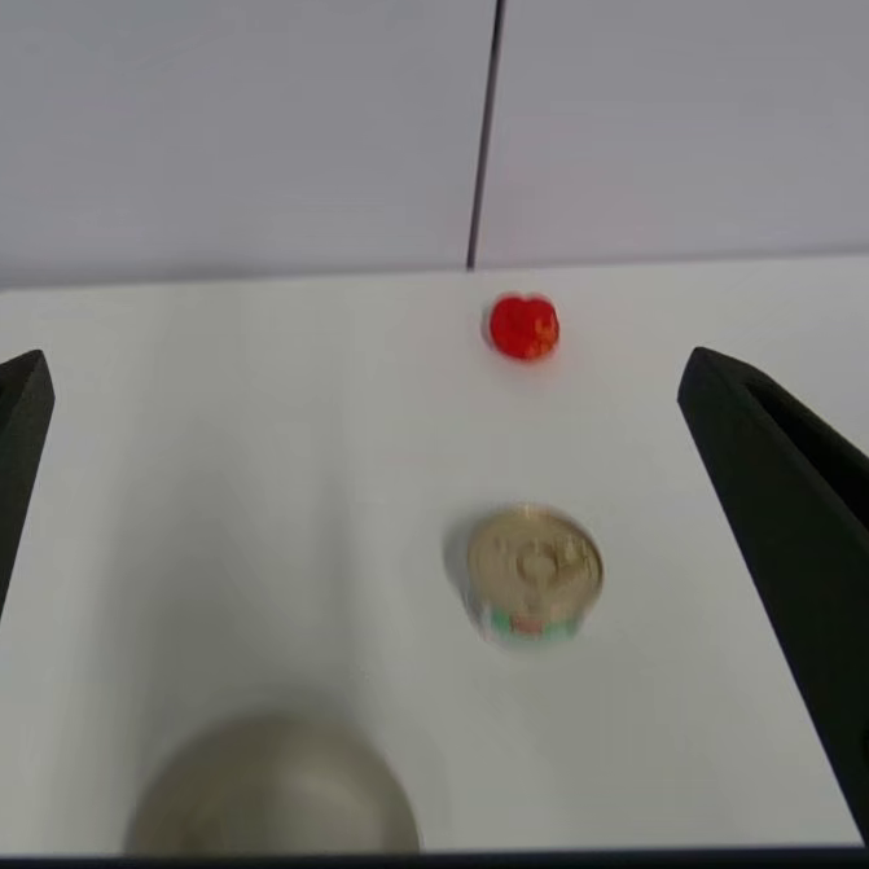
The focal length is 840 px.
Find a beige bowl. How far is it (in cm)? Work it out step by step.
Position in the image: (276, 786)
Endpoints: (151, 786), (400, 784)
Apparent span = √((400 − 151)² + (786 − 784)²) = 249 px
True span ≈ 11.2 cm
Distance from the camera = focal length × true span ÷ apparent span = 840 × 11.2 ÷ 249 = 37.8 cm
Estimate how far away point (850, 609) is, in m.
0.084
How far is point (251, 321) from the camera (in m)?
0.592
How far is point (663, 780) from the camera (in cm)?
37.0
